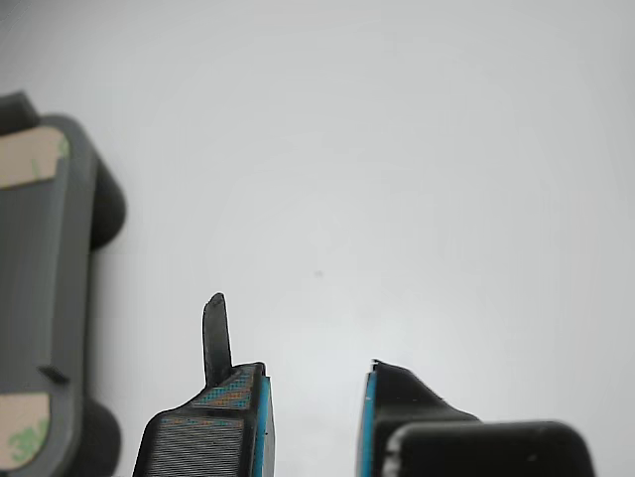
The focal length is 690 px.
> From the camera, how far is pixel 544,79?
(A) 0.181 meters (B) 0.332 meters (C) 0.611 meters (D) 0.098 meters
B
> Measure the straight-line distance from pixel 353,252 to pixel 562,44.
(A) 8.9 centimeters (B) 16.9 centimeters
B
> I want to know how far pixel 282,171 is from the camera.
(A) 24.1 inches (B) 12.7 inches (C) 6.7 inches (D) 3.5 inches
B
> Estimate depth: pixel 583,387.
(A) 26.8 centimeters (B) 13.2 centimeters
A
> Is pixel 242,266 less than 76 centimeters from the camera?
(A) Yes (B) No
A
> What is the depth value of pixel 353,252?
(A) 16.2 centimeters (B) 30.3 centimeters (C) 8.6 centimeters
B
